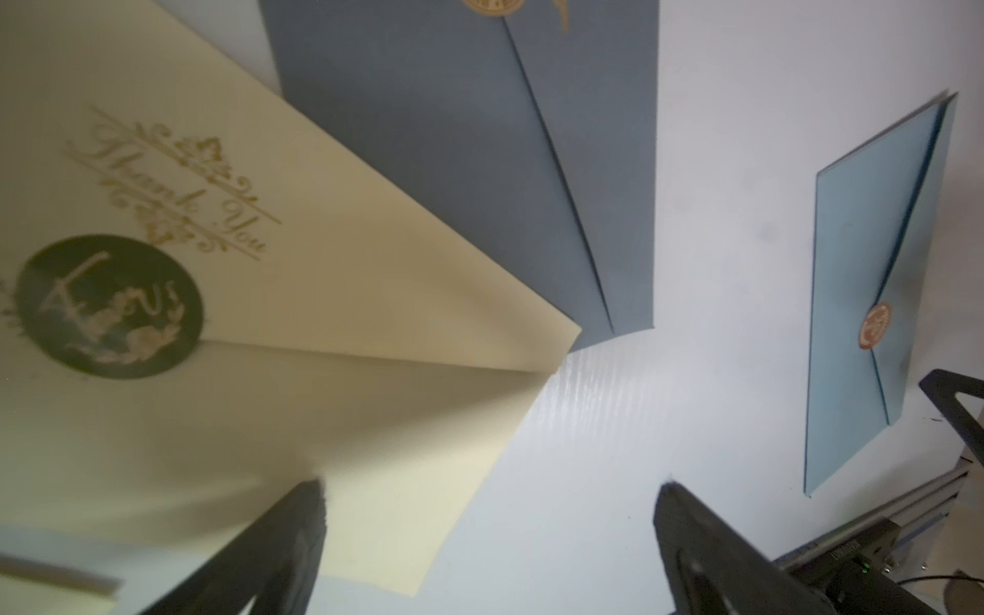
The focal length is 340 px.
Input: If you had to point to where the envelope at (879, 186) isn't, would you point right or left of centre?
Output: Left
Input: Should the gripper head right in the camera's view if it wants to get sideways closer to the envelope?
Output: Yes
